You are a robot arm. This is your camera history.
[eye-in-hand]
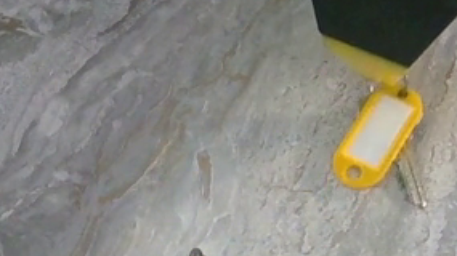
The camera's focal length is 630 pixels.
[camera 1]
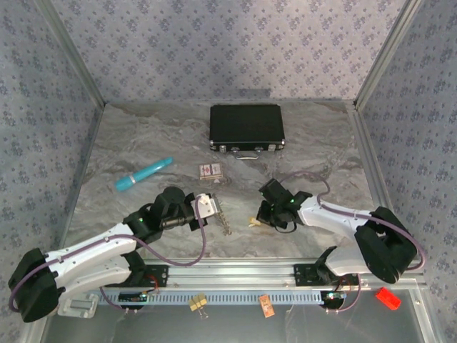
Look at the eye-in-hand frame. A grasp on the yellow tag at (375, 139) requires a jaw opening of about 0.022 m.
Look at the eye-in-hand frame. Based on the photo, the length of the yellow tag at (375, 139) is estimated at 0.045 m.
